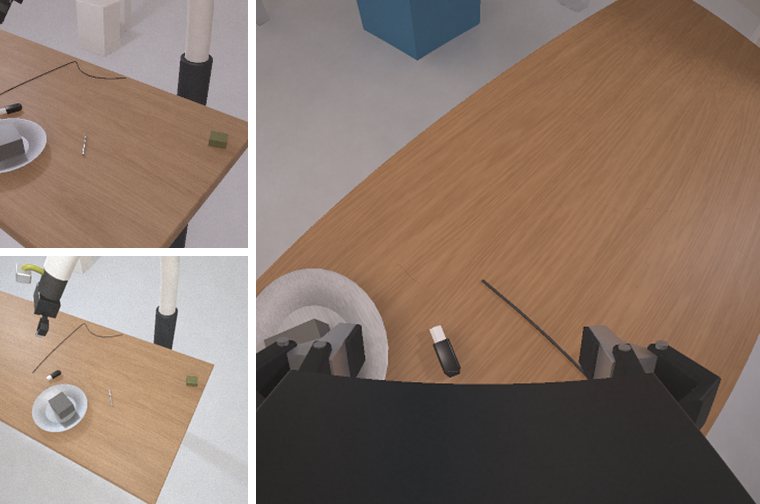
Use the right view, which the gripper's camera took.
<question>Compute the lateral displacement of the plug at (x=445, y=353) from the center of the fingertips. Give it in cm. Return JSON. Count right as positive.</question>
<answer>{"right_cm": -2.6}</answer>
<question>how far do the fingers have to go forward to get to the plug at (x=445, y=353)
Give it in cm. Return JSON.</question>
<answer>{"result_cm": 17.0}</answer>
